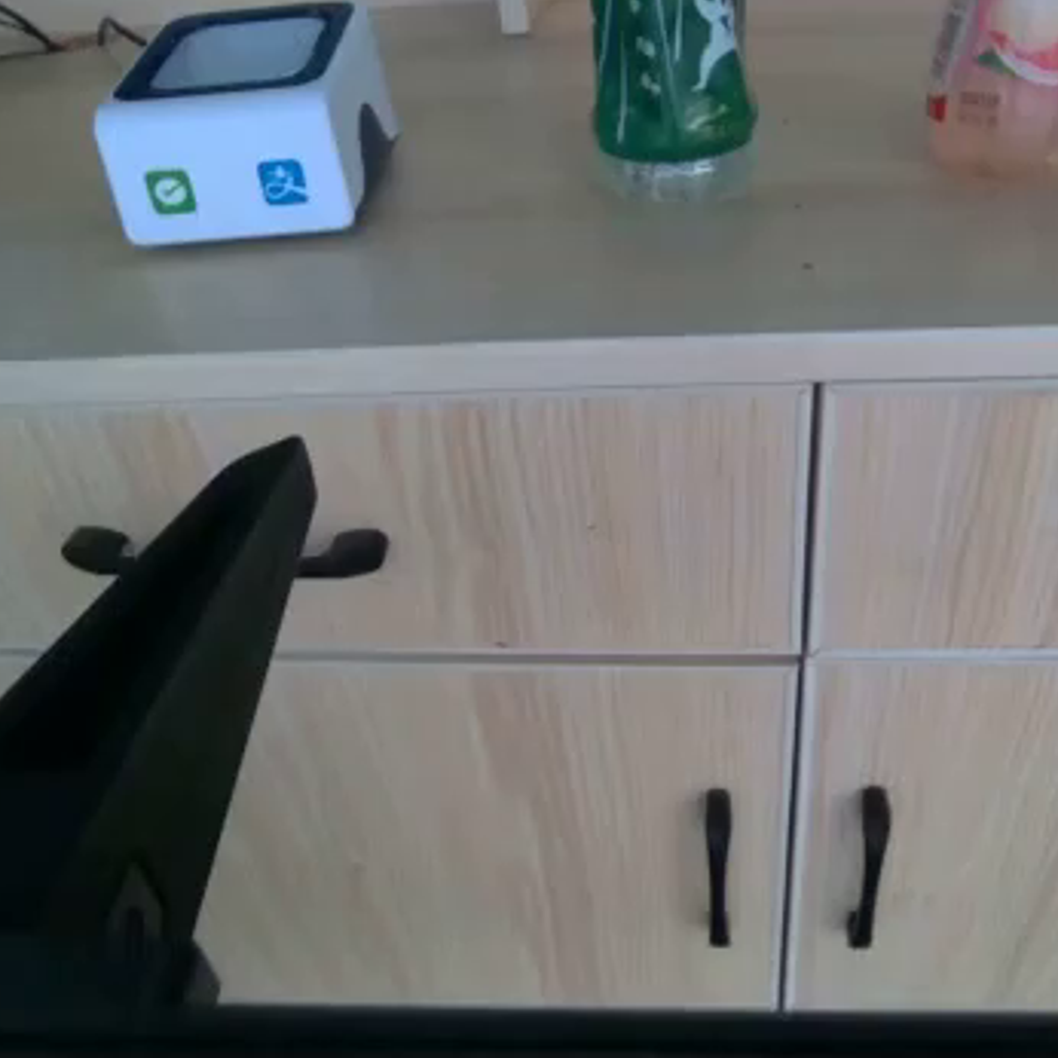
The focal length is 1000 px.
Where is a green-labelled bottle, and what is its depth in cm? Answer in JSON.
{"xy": [671, 62], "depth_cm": 37.8}
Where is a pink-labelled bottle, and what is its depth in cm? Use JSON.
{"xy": [1022, 62], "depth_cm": 38.8}
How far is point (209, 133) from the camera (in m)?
0.38
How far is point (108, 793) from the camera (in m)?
0.07
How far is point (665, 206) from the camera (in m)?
0.41
